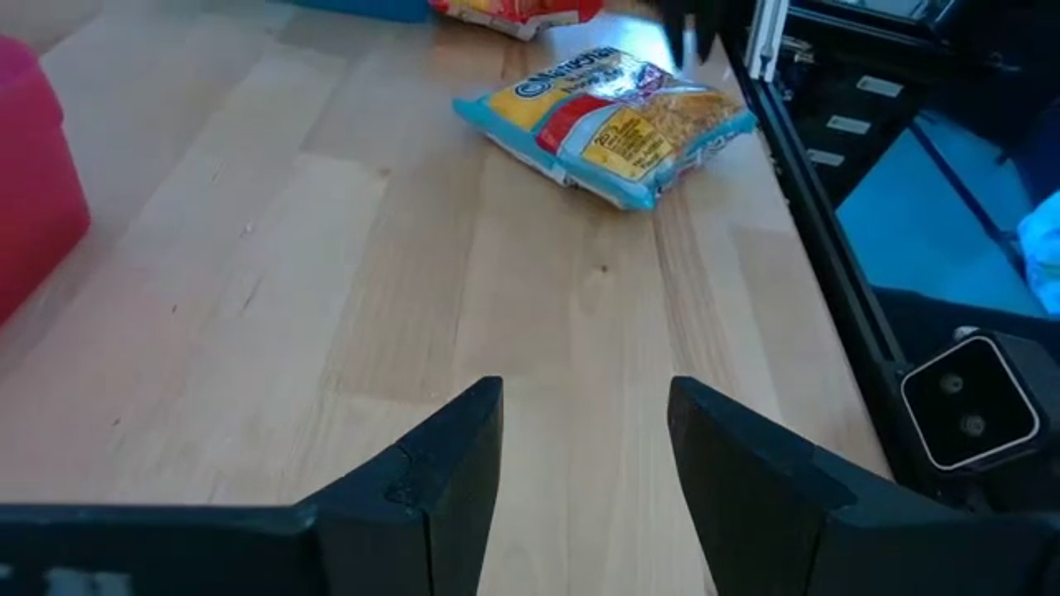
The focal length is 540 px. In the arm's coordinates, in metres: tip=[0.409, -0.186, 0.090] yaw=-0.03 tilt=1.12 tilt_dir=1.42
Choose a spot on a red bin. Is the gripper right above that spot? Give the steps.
Red bin: pixel (42, 197)
Going straight down, the gripper lands at: (499, 550)
Offset right in the image ~ -0.174 m
Offset up in the image ~ 0.093 m
Image right, in the arm's axes = (cos(yaw), sin(yaw)) = (cos(-0.03), sin(-0.03)) = (1.000, -0.030)
Image up, in the arm's axes = (-sin(yaw), cos(yaw)) = (0.030, 1.000)
Move = offset right * image right + offset up * image up = -0.174 * (1.000, -0.030) + 0.093 * (0.030, 1.000) = (-0.171, 0.098) m
Goal = tip + move = (0.409, -0.186) + (-0.171, 0.098) = (0.238, -0.088) m
Distance to move = sqrt((-0.171)**2 + 0.098**2) = 0.197 m
Lined up (within 0.02 m)? 0.197 >= 0.02, so no
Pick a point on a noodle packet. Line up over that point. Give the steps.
Noodle packet: pixel (613, 124)
Going straight down, the gripper lands at: (499, 550)
Offset right in the image ~ 0.040 m
Offset up in the image ~ 0.197 m
Image right, in the arm's axes = (cos(yaw), sin(yaw)) = (cos(-0.03), sin(-0.03)) = (1.000, -0.030)
Image up, in the arm's axes = (-sin(yaw), cos(yaw)) = (0.030, 1.000)
Move = offset right * image right + offset up * image up = 0.040 * (1.000, -0.030) + 0.197 * (0.030, 1.000) = (0.046, 0.196) m
Goal = tip + move = (0.409, -0.186) + (0.046, 0.196) = (0.455, 0.010) m
Distance to move = sqrt(0.046**2 + 0.196**2) = 0.201 m
Lined up before the move (within 0.02 m)? 0.201 >= 0.02, so no
